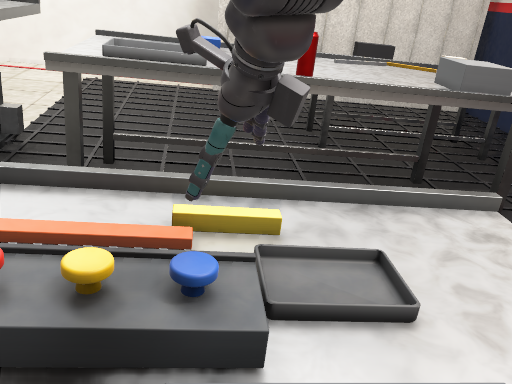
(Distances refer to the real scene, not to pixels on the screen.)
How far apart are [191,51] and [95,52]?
6.437ft

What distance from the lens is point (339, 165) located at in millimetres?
3415

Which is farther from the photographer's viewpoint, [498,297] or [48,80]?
[48,80]

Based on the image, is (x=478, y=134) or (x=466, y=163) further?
(x=478, y=134)

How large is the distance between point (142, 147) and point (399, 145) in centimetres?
217.9

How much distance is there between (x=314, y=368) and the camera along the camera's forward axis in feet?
1.52

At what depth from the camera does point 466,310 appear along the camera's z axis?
0.58 m

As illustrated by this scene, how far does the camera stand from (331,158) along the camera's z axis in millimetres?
3546

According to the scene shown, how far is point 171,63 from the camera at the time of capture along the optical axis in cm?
189.1

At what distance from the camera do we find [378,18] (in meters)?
5.24

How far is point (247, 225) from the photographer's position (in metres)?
0.69

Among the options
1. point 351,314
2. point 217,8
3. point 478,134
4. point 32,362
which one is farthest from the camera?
point 217,8

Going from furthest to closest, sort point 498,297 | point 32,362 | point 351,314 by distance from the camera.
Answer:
point 498,297 → point 351,314 → point 32,362

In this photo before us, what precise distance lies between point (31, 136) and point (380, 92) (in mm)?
2365

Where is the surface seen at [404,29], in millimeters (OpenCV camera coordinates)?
(1665, -1822, 5323)

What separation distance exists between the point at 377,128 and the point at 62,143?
9.255ft

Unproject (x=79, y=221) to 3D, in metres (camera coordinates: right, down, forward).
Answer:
(-0.253, 0.042, 0.680)

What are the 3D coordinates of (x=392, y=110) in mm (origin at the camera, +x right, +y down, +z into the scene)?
(1554, -928, 5404)

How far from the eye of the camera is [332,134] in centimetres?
418.5

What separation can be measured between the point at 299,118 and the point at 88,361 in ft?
14.12

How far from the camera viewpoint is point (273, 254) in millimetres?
632

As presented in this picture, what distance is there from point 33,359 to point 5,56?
6288mm

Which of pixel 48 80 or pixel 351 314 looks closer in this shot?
pixel 351 314
